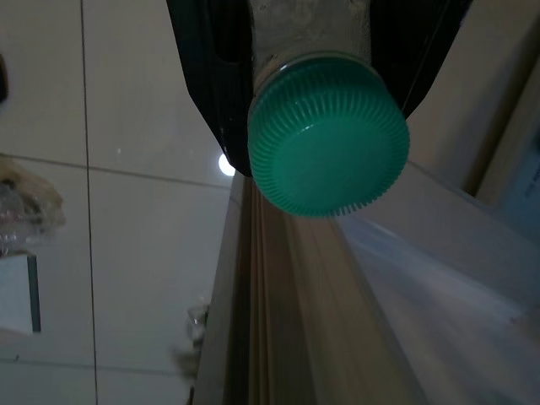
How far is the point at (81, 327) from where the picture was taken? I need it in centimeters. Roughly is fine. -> 87
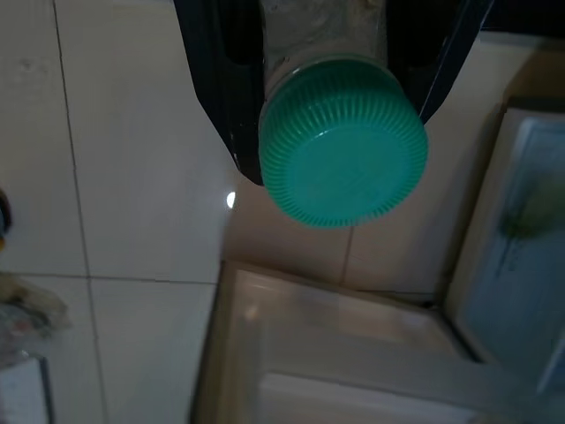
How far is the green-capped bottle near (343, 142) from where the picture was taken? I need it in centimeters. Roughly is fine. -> 6
